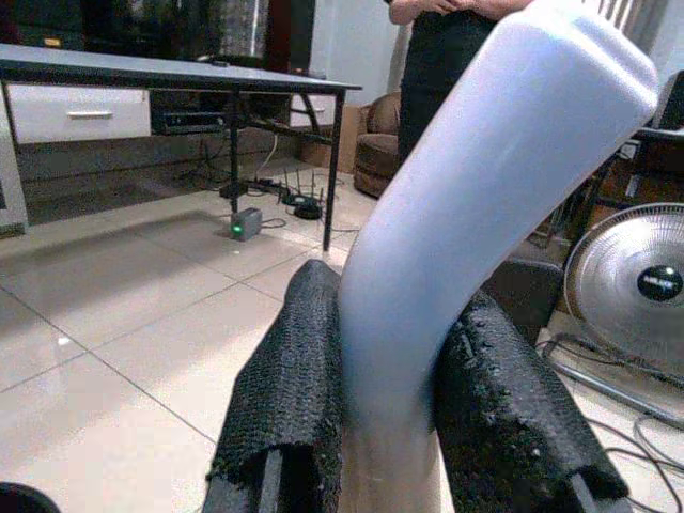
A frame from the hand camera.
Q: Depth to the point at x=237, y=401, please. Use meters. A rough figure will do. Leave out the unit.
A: 0.06
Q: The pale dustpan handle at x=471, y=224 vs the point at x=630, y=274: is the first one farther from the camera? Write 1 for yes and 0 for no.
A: 0
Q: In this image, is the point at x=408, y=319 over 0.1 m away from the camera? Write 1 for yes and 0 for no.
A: 0
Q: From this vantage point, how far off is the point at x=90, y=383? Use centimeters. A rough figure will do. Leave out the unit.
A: 92
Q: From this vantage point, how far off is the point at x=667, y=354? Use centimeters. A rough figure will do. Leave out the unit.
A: 107
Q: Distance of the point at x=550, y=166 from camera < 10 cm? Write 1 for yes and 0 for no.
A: 1
